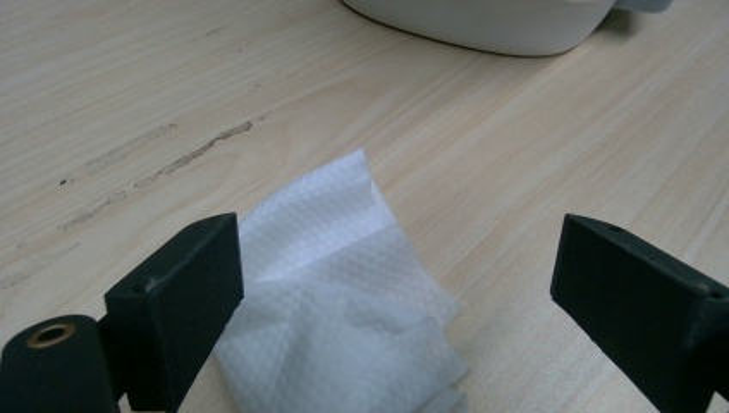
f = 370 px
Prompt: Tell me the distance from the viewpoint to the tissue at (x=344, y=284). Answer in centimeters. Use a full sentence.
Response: From the lens, the tissue at (x=344, y=284) is about 13.9 cm away.

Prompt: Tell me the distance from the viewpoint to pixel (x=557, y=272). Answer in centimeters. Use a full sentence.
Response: From the lens, pixel (x=557, y=272) is about 9.4 cm away.

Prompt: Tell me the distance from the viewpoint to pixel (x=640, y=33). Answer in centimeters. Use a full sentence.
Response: From the lens, pixel (x=640, y=33) is about 24.1 cm away.

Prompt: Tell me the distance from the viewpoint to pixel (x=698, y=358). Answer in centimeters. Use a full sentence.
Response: From the lens, pixel (x=698, y=358) is about 6.2 cm away.

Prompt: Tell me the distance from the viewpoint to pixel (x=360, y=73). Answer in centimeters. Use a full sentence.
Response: From the lens, pixel (x=360, y=73) is about 21.2 cm away.

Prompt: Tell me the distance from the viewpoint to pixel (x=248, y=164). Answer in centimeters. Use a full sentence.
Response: From the lens, pixel (x=248, y=164) is about 17.7 cm away.

